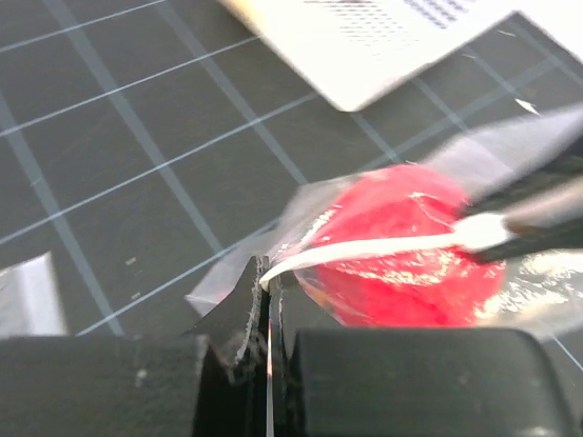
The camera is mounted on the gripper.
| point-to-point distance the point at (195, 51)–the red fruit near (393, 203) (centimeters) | 40 |
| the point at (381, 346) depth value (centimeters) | 3 |
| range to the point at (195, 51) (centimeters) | 47 |
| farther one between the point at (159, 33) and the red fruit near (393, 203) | point at (159, 33) |
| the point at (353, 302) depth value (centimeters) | 15 |
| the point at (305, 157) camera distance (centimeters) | 43 |
